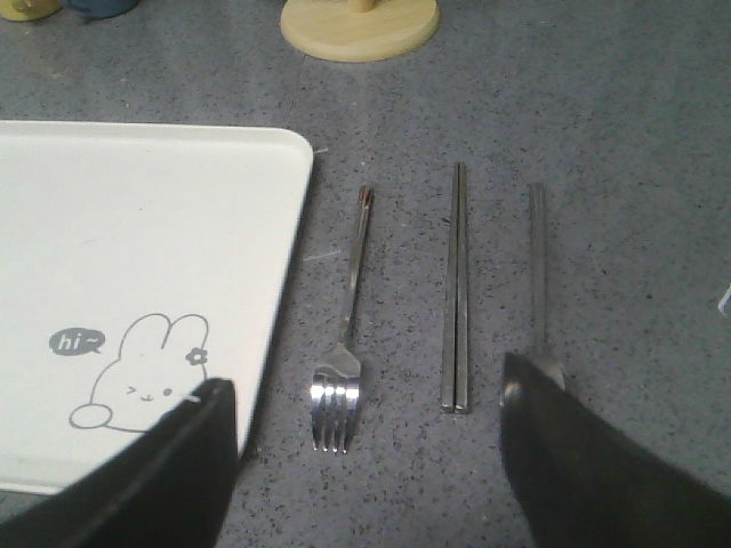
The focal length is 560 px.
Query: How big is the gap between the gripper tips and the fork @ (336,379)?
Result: About 18.2 cm.
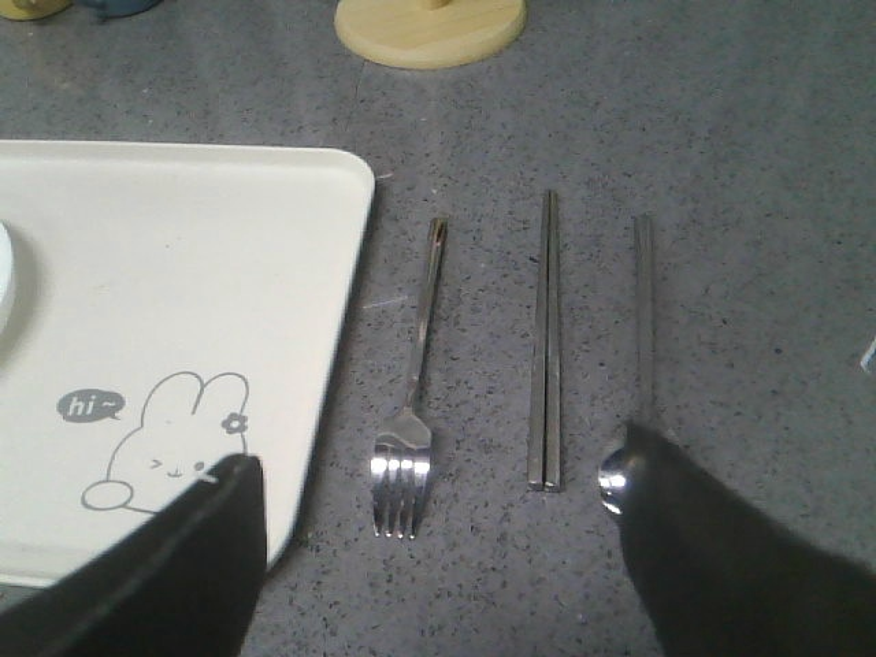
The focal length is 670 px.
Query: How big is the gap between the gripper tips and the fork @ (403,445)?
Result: About 18.2 cm.
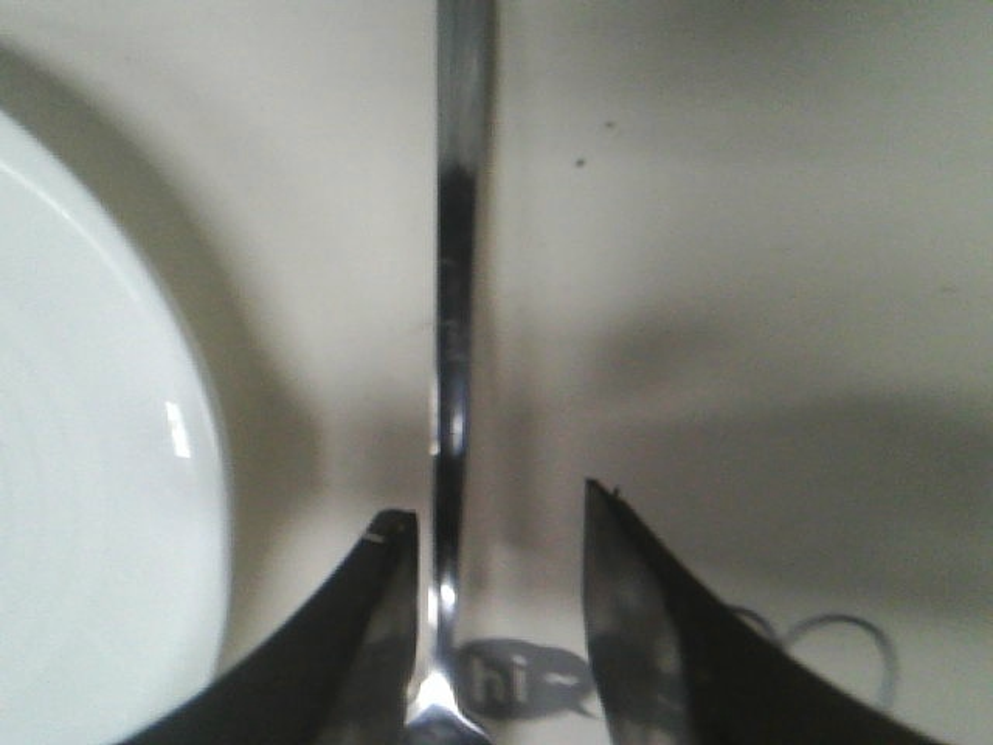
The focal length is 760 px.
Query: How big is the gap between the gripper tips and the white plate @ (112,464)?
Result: About 8.8 cm.
